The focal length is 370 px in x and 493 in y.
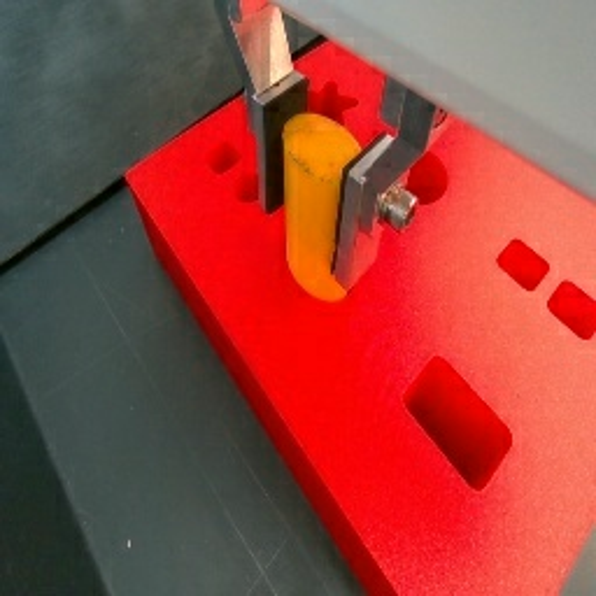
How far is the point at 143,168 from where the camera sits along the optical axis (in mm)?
211

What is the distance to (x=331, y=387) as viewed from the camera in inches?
5.85

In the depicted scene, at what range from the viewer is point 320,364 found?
0.503 feet

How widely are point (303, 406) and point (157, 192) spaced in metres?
0.124

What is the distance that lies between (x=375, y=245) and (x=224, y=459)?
0.115 m

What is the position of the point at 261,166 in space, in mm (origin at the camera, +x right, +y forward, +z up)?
(-11, 142, 39)

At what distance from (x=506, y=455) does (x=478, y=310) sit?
0.157 ft

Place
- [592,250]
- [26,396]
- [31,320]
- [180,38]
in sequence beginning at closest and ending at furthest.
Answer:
[592,250], [26,396], [31,320], [180,38]

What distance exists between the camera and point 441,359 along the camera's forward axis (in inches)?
5.99

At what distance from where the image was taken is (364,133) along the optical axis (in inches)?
8.36

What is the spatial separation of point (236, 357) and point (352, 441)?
0.200ft

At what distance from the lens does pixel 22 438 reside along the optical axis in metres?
0.182

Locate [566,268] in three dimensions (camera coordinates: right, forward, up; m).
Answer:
(0.128, 0.168, 0.011)

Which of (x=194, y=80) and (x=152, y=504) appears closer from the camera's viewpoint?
(x=152, y=504)

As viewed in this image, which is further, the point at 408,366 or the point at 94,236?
the point at 94,236

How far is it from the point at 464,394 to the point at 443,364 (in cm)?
1.2

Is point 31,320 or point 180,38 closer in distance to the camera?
point 31,320

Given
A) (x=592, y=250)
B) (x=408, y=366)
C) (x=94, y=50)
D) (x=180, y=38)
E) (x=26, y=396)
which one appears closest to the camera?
(x=408, y=366)

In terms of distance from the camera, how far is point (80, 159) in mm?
261

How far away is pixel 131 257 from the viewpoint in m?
0.249

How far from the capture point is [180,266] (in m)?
0.183

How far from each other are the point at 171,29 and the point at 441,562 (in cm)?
31.3

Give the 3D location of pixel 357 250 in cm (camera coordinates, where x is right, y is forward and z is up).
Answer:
(2.3, 12.6, 1.3)
